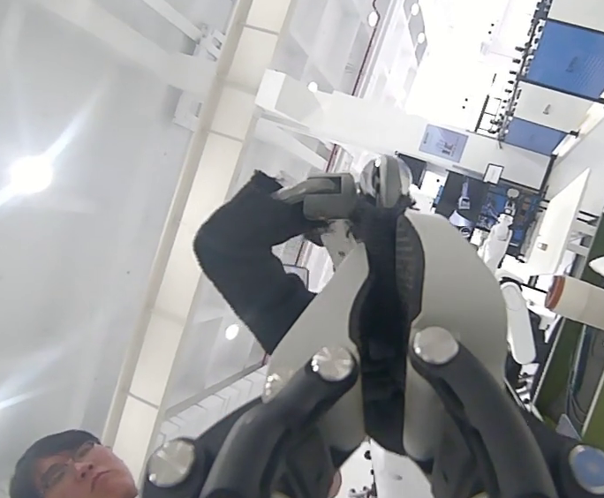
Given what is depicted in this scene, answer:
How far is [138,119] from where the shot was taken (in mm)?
4601

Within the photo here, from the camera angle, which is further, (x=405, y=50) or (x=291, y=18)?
(x=405, y=50)

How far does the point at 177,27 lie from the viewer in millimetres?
4640

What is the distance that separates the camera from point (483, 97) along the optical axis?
624.5 centimetres

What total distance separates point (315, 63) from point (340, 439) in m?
6.356

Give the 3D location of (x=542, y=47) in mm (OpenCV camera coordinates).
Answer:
(2256, -1928, 3634)

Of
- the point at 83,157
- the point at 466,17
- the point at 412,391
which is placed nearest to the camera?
the point at 412,391

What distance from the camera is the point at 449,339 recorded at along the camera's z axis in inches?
3.30

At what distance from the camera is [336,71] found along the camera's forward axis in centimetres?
626.7

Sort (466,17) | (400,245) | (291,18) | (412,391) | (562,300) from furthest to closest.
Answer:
(466,17) > (291,18) > (562,300) > (400,245) > (412,391)

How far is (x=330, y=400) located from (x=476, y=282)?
47mm

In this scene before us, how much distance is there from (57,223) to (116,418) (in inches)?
88.16

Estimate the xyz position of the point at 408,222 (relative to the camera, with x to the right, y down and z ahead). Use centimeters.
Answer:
(3.0, -0.7, 11.8)

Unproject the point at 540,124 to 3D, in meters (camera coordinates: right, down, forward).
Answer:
(2.953, -1.570, 4.814)

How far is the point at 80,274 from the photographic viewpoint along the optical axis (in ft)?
15.133

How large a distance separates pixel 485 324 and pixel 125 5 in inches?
193.57

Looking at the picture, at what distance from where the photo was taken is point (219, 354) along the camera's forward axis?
6.161m

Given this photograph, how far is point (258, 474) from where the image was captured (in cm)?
6.8

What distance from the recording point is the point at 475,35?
6.438 m

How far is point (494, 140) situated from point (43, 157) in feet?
16.785

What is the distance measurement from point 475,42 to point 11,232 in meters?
6.607

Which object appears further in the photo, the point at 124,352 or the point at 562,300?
the point at 124,352

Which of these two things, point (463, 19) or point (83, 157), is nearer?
point (83, 157)
